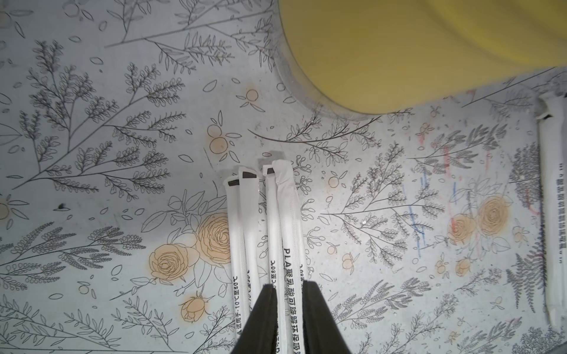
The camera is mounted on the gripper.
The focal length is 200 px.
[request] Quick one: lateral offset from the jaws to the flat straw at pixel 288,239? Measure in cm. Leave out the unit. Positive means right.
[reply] 0.1
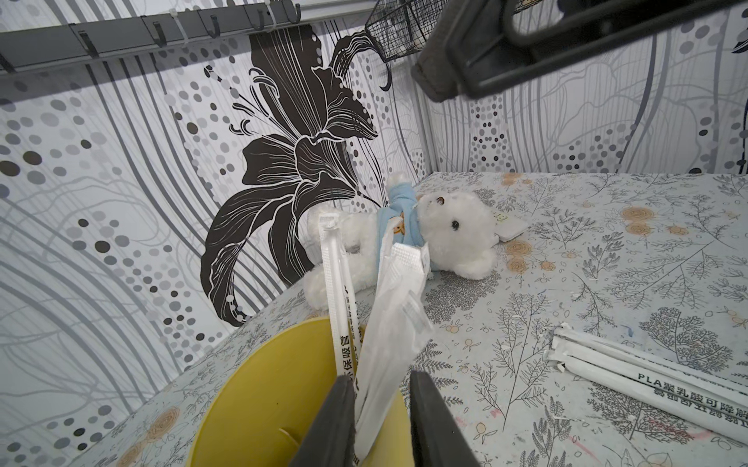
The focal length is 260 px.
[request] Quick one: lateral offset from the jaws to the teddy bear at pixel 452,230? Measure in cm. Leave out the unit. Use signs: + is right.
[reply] 10.4
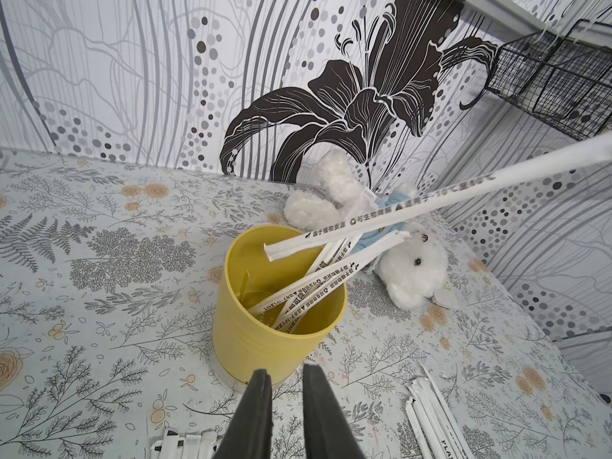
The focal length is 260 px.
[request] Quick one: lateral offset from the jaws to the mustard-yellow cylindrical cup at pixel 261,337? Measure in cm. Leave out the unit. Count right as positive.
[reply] -1.8
